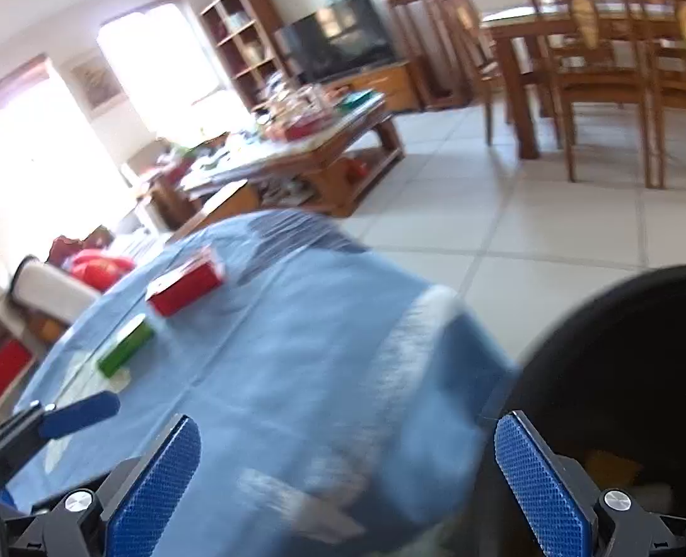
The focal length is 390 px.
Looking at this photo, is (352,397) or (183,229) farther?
(183,229)

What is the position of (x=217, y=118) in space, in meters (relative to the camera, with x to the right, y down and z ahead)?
(-1.403, -1.845, 4.014)

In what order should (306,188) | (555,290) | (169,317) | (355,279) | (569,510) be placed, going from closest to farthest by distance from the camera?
(569,510), (355,279), (169,317), (555,290), (306,188)

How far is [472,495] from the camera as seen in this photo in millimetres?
148

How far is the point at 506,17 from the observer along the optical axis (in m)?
1.419

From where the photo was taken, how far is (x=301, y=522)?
172 millimetres

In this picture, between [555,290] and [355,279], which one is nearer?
[355,279]

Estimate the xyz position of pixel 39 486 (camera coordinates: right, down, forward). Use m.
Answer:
(-0.310, 0.200, 0.261)

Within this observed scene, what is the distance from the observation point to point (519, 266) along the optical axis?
4.212ft

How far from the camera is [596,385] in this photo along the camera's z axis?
190mm

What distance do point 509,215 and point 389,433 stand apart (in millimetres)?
1531

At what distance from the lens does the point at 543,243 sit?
1319 mm

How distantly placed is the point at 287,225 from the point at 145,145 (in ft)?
12.249

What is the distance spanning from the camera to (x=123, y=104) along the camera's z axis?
316.1cm

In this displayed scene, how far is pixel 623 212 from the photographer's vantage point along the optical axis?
126.7 cm

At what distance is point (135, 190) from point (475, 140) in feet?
9.214

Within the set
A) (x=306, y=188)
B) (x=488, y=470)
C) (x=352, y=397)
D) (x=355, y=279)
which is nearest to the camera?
(x=488, y=470)

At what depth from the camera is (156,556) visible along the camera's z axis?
16.7 cm

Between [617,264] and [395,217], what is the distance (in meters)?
1.062

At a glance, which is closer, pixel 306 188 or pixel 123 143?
pixel 306 188

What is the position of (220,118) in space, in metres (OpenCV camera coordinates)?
(-1.373, -1.844, 4.040)

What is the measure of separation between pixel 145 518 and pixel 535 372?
7.03 inches

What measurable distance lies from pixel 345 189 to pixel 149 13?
137.16 inches
